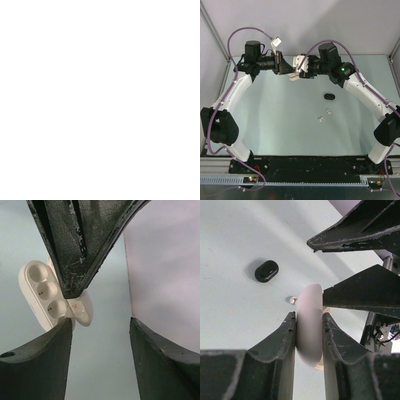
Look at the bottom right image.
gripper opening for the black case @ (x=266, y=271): 3.8cm
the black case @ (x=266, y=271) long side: 6.3cm
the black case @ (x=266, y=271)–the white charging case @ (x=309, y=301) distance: 33.2cm
